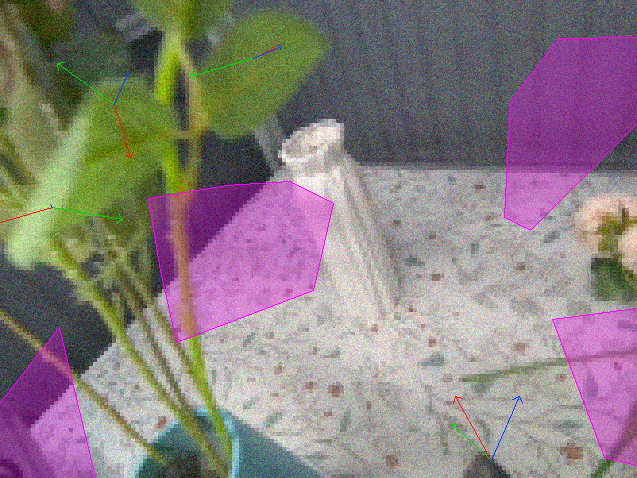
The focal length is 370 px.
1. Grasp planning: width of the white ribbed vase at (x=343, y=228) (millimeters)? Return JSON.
{"answer_mm": 78}
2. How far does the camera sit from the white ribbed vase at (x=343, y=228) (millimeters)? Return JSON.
{"answer_mm": 405}
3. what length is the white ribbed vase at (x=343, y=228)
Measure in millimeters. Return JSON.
{"answer_mm": 245}
